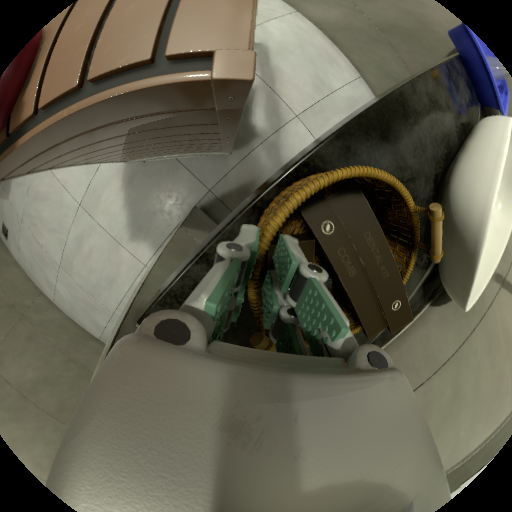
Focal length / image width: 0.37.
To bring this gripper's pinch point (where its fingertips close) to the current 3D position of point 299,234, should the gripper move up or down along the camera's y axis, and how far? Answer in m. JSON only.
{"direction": "up", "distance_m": 0.034}

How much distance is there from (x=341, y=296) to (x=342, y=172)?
0.634 feet

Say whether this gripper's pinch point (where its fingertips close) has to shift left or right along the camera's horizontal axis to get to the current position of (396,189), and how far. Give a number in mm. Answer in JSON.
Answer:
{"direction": "right", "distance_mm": 122}

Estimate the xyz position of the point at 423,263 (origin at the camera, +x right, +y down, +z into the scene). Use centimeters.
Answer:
(34.3, 1.5, 27.8)

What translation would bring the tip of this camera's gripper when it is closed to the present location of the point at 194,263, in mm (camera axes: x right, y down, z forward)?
(-73, -2, 76)

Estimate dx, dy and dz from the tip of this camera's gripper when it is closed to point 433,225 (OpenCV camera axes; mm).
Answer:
(158, -39, -13)

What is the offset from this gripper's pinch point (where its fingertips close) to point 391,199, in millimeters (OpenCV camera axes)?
(141, -71, 30)

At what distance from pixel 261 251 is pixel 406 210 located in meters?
0.161

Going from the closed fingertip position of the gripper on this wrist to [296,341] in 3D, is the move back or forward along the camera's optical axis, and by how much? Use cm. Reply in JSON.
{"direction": "back", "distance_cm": 4.5}

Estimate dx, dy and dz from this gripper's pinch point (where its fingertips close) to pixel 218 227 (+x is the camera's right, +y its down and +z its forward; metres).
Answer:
(-0.047, -0.044, 0.084)

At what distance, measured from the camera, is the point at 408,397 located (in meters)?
0.027

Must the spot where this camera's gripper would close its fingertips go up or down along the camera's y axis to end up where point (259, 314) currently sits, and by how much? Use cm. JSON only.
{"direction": "down", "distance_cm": 4.0}

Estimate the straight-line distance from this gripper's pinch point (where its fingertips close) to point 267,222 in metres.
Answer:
0.045

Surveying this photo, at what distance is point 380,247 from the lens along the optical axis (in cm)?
16.3

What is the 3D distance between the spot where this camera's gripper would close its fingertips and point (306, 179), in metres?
0.094

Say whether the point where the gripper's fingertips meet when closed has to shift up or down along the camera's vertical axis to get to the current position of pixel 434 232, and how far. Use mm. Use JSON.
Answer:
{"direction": "up", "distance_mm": 33}

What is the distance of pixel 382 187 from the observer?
0.149 m

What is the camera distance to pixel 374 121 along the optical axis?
6.06 inches

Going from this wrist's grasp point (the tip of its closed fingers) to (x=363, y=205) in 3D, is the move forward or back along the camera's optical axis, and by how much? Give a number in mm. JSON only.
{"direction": "forward", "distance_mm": 30}

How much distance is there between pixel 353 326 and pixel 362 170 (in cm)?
18.9
